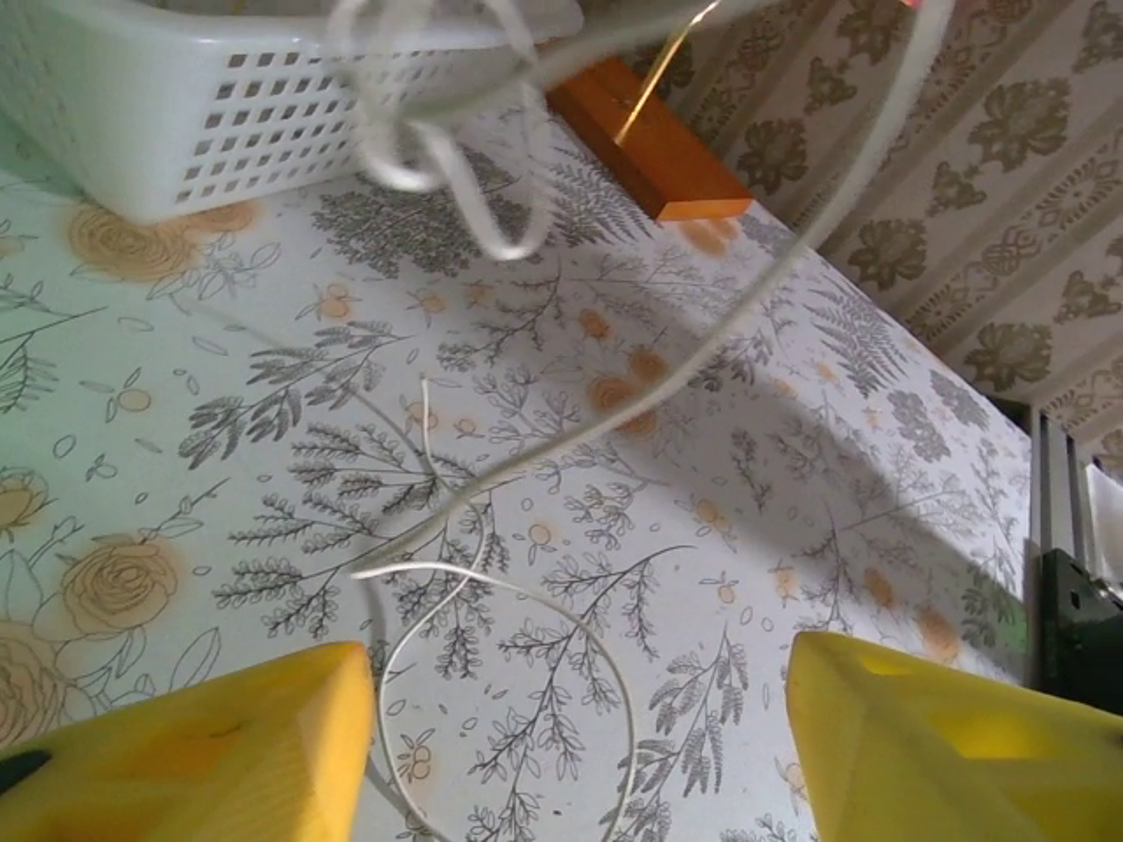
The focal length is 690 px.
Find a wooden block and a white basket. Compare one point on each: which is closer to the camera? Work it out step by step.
Wooden block: pixel (676, 179), depth ≈ 49.9 cm
White basket: pixel (172, 113), depth ≈ 21.3 cm
Compare the depths: 21.3 < 49.9
Closer: white basket
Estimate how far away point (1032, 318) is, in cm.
58.2
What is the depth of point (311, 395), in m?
0.257
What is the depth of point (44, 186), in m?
0.257
